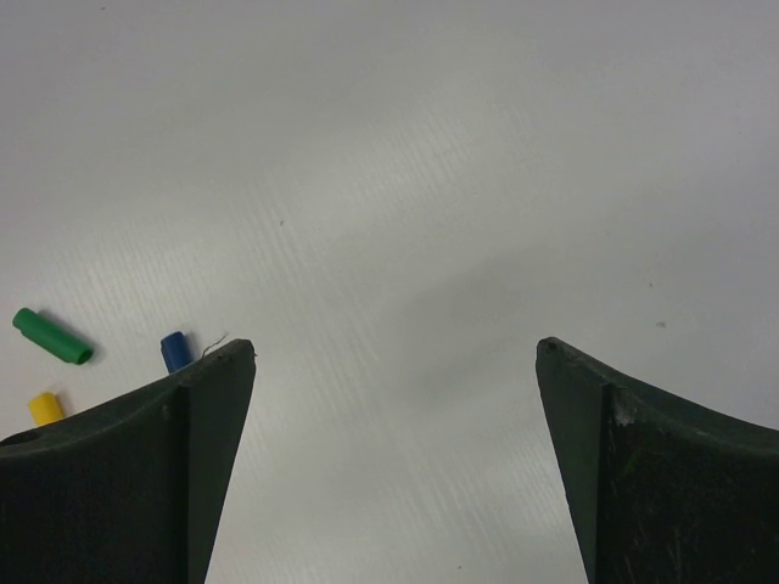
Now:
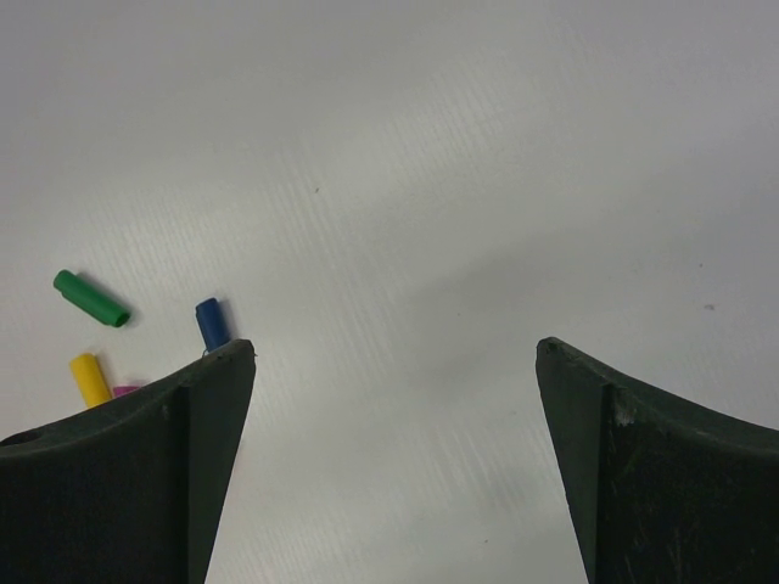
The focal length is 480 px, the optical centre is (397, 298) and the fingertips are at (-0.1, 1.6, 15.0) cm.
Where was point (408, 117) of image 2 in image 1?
[368, 152]
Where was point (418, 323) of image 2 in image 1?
[386, 348]
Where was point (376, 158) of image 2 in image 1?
[339, 191]
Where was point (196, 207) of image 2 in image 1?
[161, 242]
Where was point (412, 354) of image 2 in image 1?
[380, 380]
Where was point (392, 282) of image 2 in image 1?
[358, 311]
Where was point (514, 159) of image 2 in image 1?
[472, 189]
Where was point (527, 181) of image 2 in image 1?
[486, 209]
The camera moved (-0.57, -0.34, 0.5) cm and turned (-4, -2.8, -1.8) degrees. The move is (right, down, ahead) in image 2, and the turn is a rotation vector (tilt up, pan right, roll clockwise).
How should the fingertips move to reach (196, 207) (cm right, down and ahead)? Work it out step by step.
Same point in image 1: (161, 242)
Lens distortion: small
Without the rotation = (161, 242) rotated by (4, 2.8, 1.8) degrees = (189, 202)
Parallax in x = 189 - 196 = -7 px, too small to triangulate
Depth ≈ 25.3 cm
Right of the camera = (x - centre x) × depth / focal length = (196 - 397) × 25.3 / 480 = -10.6 cm
Down from the camera = (y - centre y) × depth / focal length = (207 - 298) × 25.3 / 480 = -4.8 cm
From the fingertips = (right, down, depth) - fingertips = (-10.6, -4.8, 25.3) - (-0.1, 1.6, 15.0) = (-10.5, -6.4, 10.3) cm
Between the fingers? no
